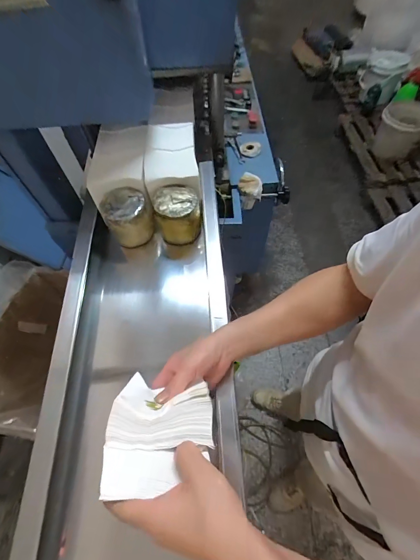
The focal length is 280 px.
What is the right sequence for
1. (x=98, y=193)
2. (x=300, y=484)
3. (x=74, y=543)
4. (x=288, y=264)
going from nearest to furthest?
1. (x=74, y=543)
2. (x=98, y=193)
3. (x=300, y=484)
4. (x=288, y=264)

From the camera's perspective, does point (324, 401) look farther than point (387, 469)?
Yes

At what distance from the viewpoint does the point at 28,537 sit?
407 mm

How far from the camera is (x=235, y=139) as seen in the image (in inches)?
41.88

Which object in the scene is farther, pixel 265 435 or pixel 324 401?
pixel 265 435

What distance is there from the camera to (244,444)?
1.268 m

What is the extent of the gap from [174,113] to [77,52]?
0.844 feet

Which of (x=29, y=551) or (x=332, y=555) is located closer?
(x=29, y=551)

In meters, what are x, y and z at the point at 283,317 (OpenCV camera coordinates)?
(0.113, 0.058, 0.433)

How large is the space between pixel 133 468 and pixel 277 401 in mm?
1128

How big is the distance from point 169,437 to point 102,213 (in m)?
0.468

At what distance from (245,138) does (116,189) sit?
2.172 feet

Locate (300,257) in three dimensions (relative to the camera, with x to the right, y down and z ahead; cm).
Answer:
(56.4, -13.8, 174.8)

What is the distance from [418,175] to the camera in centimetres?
186.4

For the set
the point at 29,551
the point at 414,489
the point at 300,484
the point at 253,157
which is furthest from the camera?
the point at 300,484

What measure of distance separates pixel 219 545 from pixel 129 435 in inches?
5.09

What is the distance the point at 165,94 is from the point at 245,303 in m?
1.182

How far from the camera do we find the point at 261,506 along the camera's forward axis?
1143 millimetres

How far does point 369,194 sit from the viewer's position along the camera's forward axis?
6.283 feet

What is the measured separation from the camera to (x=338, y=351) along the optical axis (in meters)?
0.549

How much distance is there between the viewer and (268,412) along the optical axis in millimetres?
1314

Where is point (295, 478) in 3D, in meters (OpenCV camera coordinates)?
(0.364, 0.840, 1.195)

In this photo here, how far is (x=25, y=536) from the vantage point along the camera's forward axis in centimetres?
40.4
